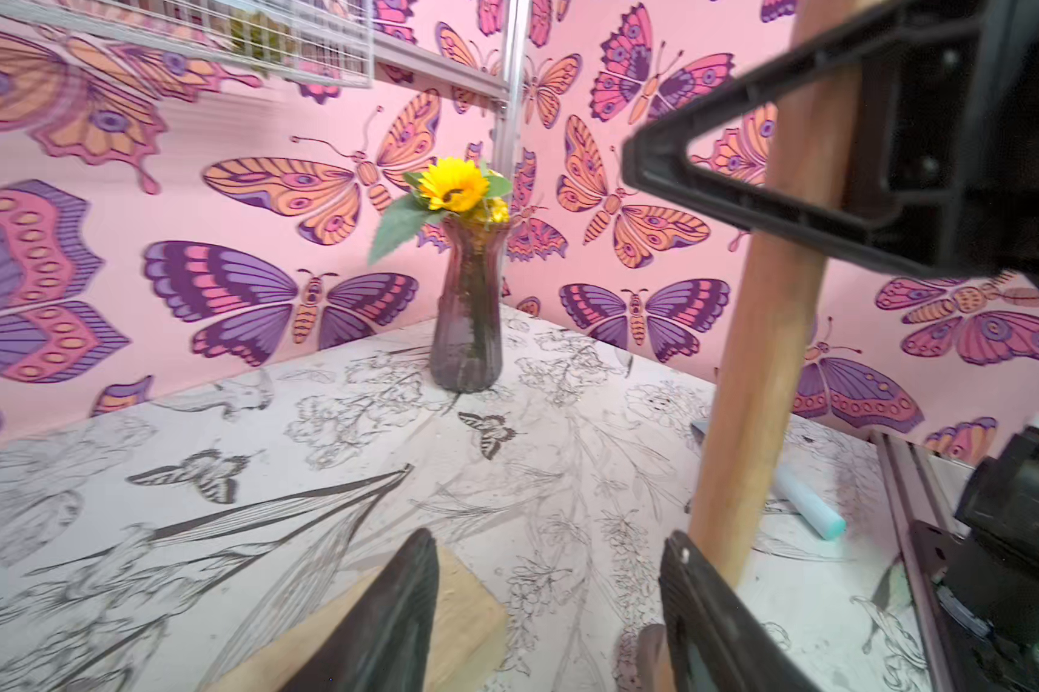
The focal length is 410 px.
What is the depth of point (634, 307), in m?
0.79
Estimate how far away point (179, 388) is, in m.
0.50
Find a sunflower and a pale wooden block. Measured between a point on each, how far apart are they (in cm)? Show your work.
Sunflower: at (455, 185), depth ≈ 44.4 cm
Pale wooden block: at (467, 642), depth ≈ 23.5 cm
Gap across the image ≈ 31.6 cm
Depth gap = 44.4 − 23.5 = 20.9 cm
Distance = √(gap across the image² + depth gap²) = √(31.6² + 20.9²) = 37.9 cm
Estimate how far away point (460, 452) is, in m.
0.45
